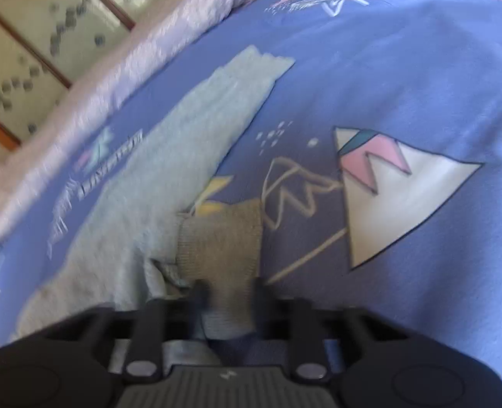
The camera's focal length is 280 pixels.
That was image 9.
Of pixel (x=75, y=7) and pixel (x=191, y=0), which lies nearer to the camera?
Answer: pixel (x=191, y=0)
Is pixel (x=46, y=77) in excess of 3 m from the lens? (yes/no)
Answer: no
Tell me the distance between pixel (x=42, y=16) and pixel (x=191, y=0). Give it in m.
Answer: 1.72 m
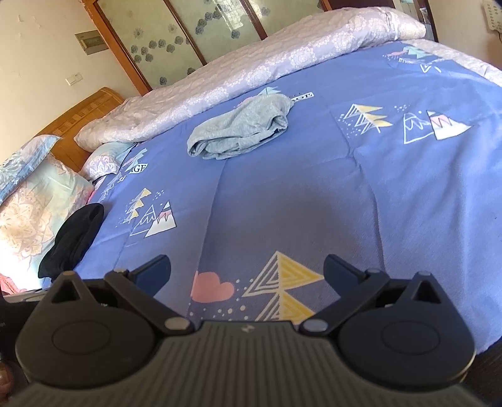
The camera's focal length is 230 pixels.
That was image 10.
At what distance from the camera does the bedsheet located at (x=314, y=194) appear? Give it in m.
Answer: 0.32 m
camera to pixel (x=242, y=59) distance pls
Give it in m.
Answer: 1.07 m
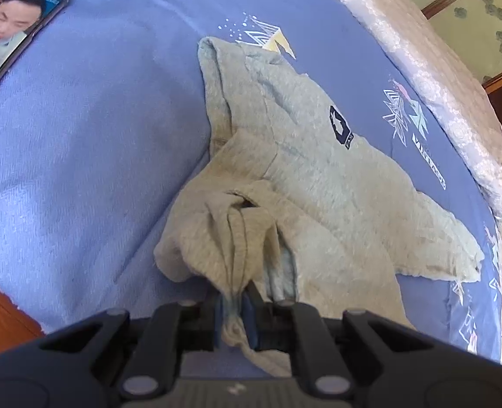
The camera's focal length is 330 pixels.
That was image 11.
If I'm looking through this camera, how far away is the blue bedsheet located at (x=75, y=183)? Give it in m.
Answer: 0.21 m
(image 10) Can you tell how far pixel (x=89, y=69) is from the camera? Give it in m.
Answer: 1.55 m
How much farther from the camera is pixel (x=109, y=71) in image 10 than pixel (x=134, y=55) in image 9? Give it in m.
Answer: 1.13 m
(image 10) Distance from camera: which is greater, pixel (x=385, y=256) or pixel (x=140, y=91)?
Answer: pixel (x=140, y=91)
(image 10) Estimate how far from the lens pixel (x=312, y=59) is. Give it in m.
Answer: 0.74 m
